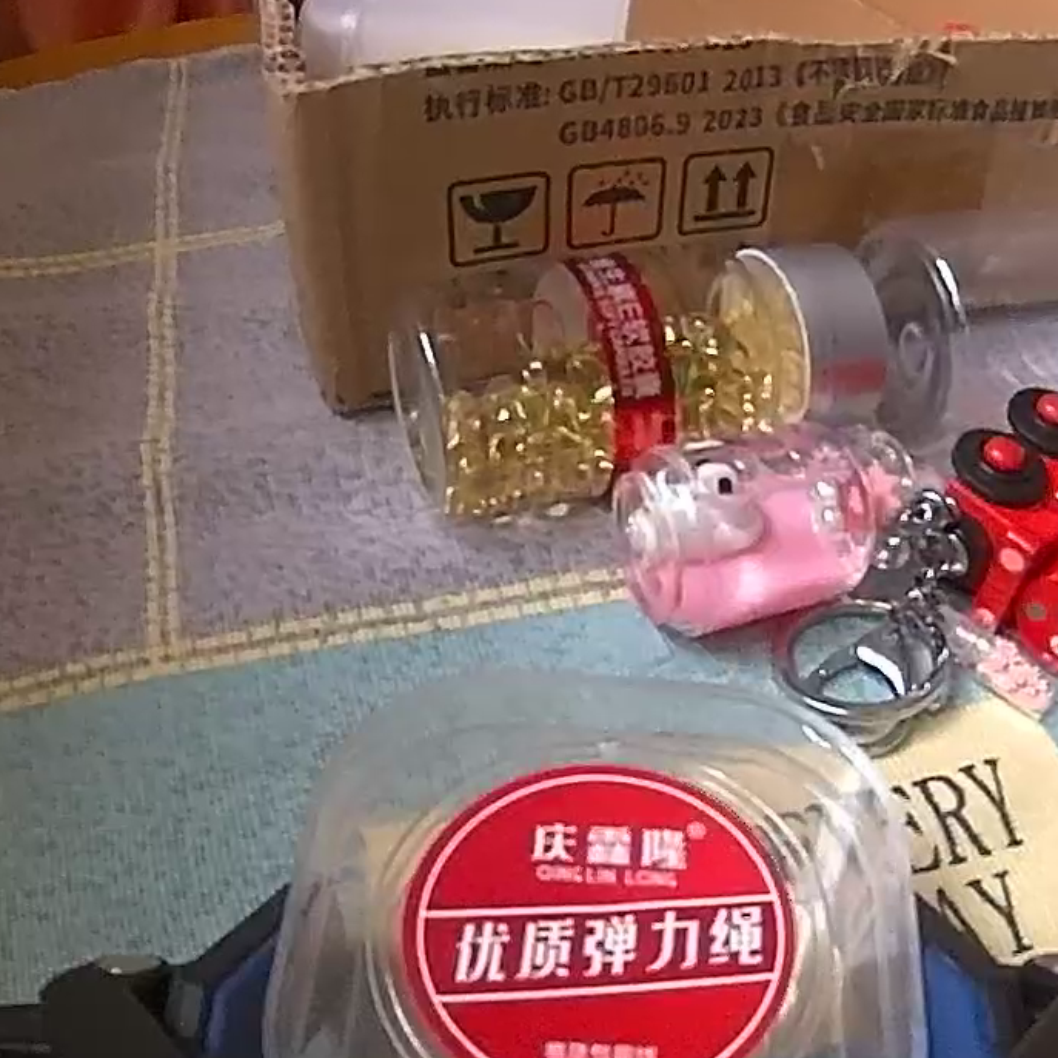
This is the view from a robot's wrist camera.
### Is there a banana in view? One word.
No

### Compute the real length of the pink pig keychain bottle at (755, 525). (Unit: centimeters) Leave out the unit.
5.0

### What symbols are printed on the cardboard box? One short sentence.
It has a glass, an umbrella and two upward arrows, each in a square frame.

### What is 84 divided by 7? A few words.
It is 12.

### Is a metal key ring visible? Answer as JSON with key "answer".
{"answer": "yes"}

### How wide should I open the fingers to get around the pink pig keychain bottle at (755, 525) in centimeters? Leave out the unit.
3.1

